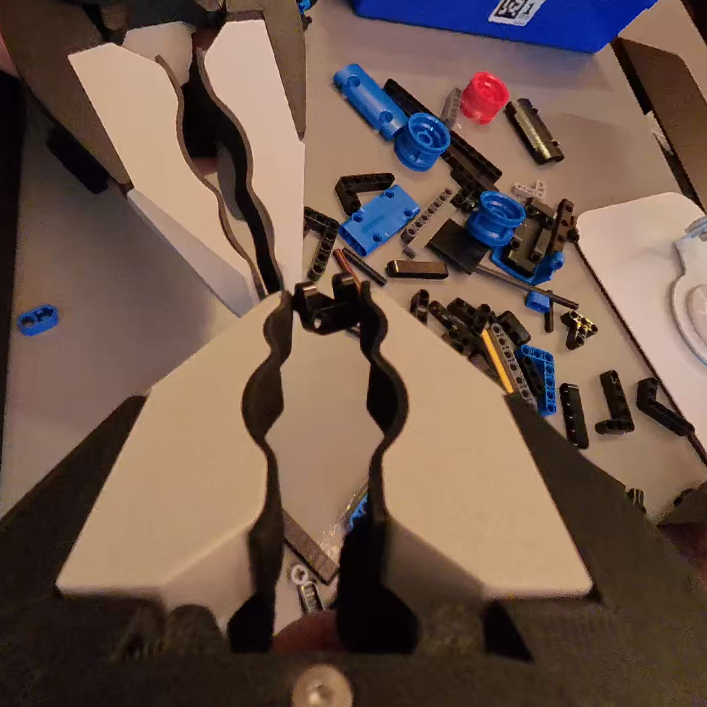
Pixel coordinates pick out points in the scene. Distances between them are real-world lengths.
Input: What distance separates the point at (422, 480) from the point at (413, 256)? A rough figure will do.
Output: 0.24m
Input: What distance separates the point at (503, 538) from the point at (488, 360)? A rough figure will do.
Output: 0.24m
Input: What distance separates the point at (211, 526) from the point at (585, 314)? A rough figure will do.
Output: 0.33m
Input: Which has more distance from the camera: the point at (413, 256) or the point at (676, 157)?
Output: the point at (676, 157)
Input: Where along the depth axis is the point at (503, 538), counting from the camera? A rough figure will do.
Output: 0.07m
Input: Please compare the point at (488, 360) and the point at (585, 314) and say which is nearer to the camera.
Output: the point at (488, 360)
